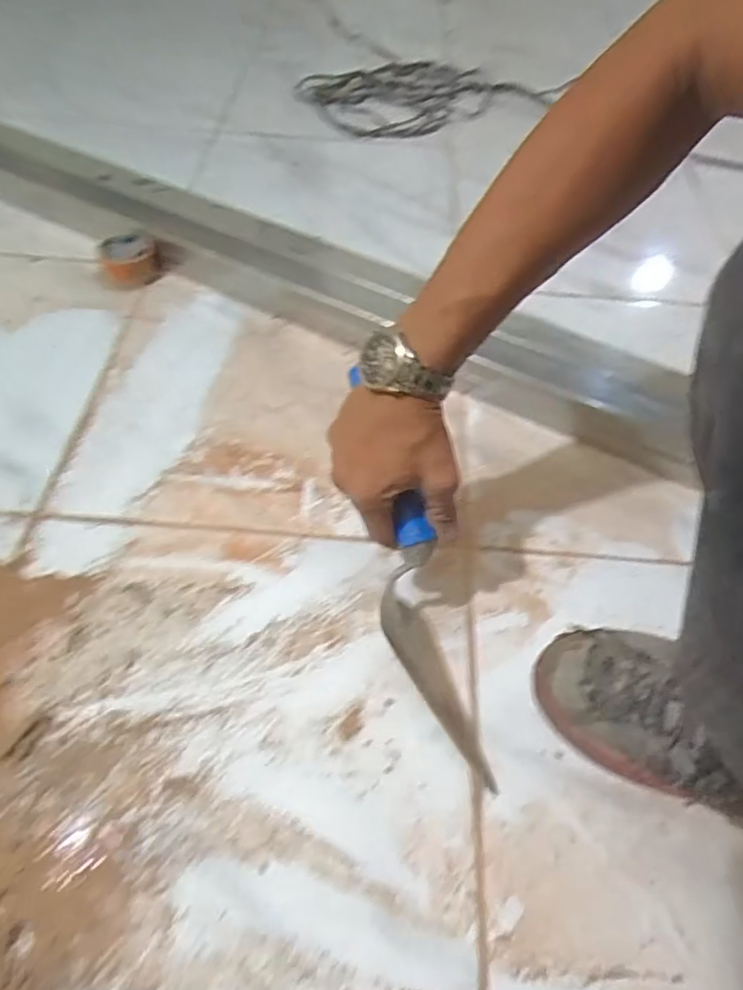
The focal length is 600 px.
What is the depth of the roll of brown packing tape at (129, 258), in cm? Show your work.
Opposite edges: (98, 260), (161, 260)
Real size ≈ 8.1 cm
Size in pixels = 161 − 98 = 63 px
Depth = focal length × real size ÷ size in pixels = 600 × 8.1 ÷ 63 = 77.1 cm
